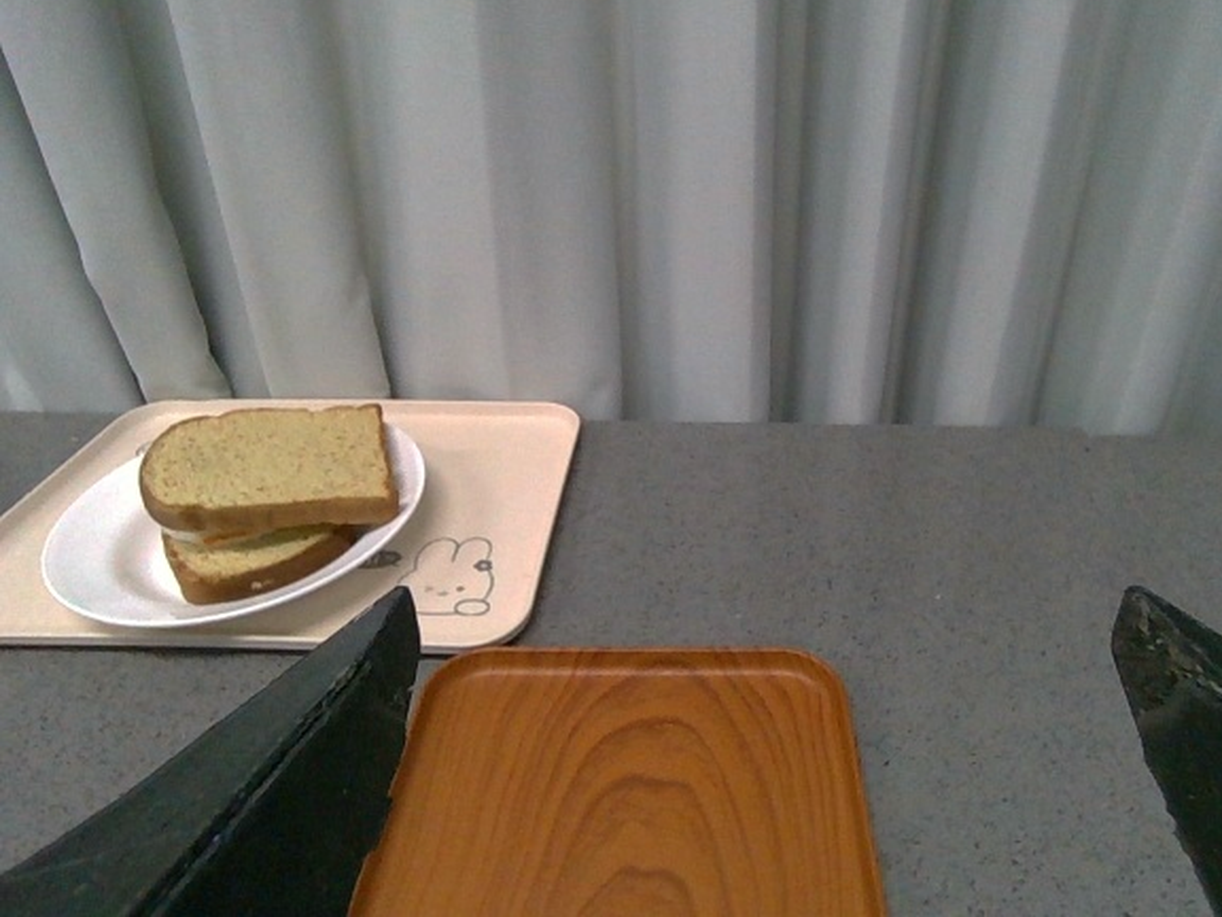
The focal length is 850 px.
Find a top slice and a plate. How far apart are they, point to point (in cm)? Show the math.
Top slice: pixel (251, 470), depth ≈ 49.8 cm
Plate: pixel (107, 572), depth ≈ 52.8 cm
Difference in the image plane ≈ 12.6 cm
Depth difference = 52.8 - 49.8 = 3.0 cm
Straight-line distance = √(difference in the image plane² + depth difference²) = √(12.6² + 3.0²) = 13.0 cm
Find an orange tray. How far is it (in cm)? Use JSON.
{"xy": [605, 780], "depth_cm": 40.0}
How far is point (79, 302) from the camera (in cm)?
65.0
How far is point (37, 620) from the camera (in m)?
0.499
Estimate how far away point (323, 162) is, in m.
0.592
